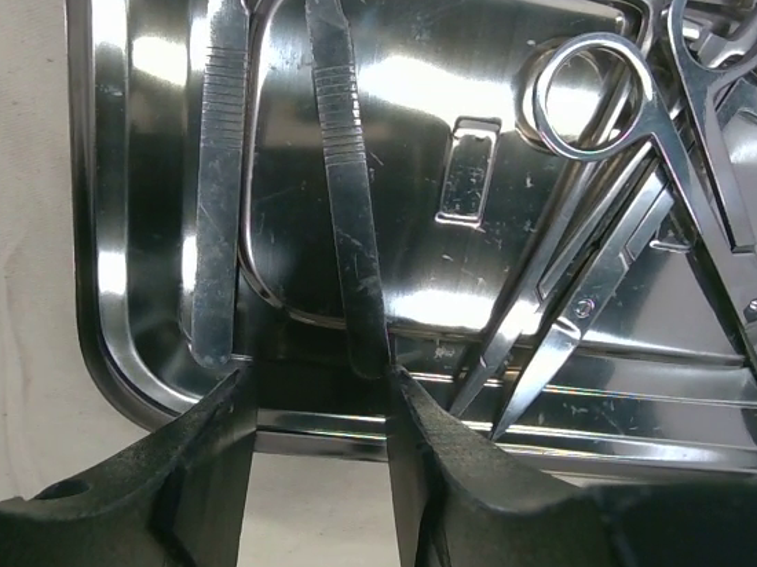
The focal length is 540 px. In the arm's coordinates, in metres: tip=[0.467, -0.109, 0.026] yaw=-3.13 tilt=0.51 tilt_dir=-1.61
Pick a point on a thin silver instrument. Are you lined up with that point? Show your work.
Thin silver instrument: at (335, 83)
Where the gripper would land: (322, 364)
Offset right in the picture: about 0.003 m
Offset up in the picture: about 0.075 m
Picture right, in the arm's axes = (cos(yaw), sin(yaw)) = (cos(-3.13), sin(-3.13)) = (-1.000, -0.012)
Picture up, in the arm's axes = (-sin(yaw), cos(yaw)) = (0.012, -1.000)
Move = offset right * picture right + offset up * picture up = 0.003 * (-1.000, -0.012) + 0.075 * (0.012, -1.000) = (-0.002, -0.075) m
Goal = tip + move = (0.467, -0.109) + (-0.002, -0.075) = (0.465, -0.184) m
Distance to move = sqrt((-0.002)^2 + (-0.075)^2) = 0.075 m
Lined up (within 0.02 m)? 0.075 >= 0.02, so no
